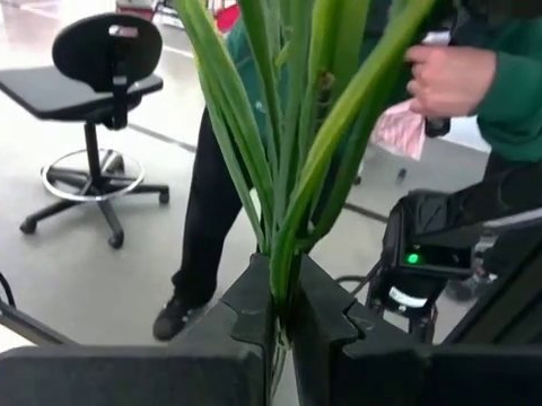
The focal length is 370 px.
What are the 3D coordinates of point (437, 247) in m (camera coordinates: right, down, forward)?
(0.177, 0.048, 0.403)

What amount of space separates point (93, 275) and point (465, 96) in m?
1.453

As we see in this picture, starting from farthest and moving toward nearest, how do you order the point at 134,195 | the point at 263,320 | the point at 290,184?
1. the point at 134,195
2. the point at 290,184
3. the point at 263,320

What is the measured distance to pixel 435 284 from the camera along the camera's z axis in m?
0.417

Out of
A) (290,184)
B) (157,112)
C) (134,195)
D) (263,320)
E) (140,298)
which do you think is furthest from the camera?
(157,112)

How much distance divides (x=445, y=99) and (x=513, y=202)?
15.8 centimetres

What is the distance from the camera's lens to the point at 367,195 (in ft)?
7.264

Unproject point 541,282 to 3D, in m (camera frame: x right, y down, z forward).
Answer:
(0.089, 0.026, 0.127)

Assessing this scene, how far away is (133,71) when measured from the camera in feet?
4.446

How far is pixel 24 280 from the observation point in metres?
1.363

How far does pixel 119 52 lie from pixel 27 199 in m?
0.954

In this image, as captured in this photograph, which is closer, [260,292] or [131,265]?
[260,292]

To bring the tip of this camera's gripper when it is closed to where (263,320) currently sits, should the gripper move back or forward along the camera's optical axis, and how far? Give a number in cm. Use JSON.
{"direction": "back", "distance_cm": 4.4}

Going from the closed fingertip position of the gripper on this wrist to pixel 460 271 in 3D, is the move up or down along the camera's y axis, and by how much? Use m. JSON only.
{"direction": "down", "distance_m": 0.052}

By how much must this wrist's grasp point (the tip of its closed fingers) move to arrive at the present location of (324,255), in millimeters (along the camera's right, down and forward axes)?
(247, 227, 1636)

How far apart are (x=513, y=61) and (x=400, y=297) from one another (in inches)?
11.63

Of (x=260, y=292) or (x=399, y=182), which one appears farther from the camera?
(x=399, y=182)

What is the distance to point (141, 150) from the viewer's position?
7.351ft

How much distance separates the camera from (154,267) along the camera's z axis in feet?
5.061

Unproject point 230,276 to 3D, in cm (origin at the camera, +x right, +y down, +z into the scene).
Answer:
(-17.7, 32.1, 157.8)

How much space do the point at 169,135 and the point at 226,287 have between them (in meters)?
1.324

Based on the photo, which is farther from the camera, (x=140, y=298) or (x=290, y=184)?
(x=140, y=298)

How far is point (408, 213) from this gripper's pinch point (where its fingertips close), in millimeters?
331

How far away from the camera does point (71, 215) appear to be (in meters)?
1.680

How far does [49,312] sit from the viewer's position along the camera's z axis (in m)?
1.282

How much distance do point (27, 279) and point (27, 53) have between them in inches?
107.69

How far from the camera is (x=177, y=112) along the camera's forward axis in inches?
108.38
